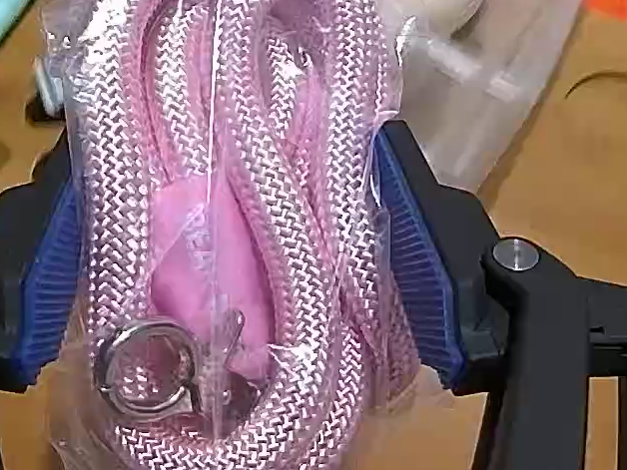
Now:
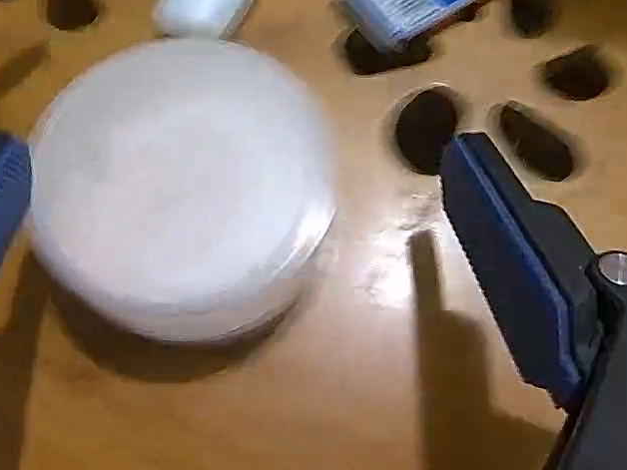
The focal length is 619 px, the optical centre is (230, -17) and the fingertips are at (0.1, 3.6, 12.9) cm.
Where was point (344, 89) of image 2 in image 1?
[21, 134]
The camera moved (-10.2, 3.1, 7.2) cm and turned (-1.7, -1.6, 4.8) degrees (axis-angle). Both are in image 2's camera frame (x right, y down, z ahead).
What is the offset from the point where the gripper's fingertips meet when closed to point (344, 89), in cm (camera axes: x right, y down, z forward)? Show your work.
In image 1: (21, 134)
Lens distortion: too large to triangulate
Estimated depth ≈ 15.9 cm
Right of the camera = (x − centre x) × depth / focal length = (344 − 230) × 15.9 / 619 = 2.9 cm
Down from the camera = (y − centre y) × depth / focal length = (89 − (-17)) × 15.9 / 619 = 2.7 cm
Offset = (right, down, depth) − fingertips = (2.9, 2.7, 15.9) − (0.1, 3.6, 12.9) = (2.8, -0.9, 3.0) cm
Would the fingertips close on that exact spot? no
